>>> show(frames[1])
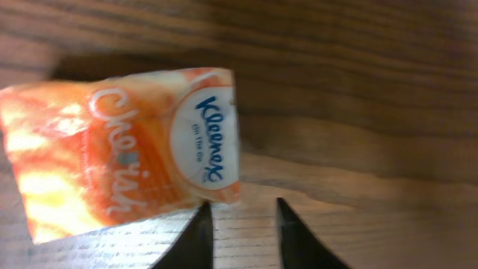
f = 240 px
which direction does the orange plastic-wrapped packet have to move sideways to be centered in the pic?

Right.

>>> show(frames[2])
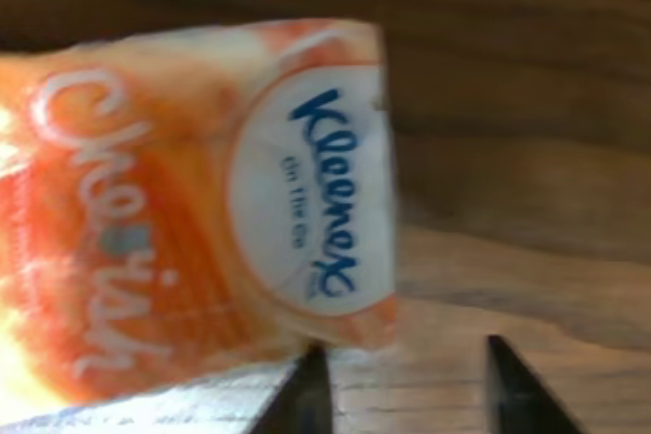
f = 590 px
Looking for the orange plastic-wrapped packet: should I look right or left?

Left.

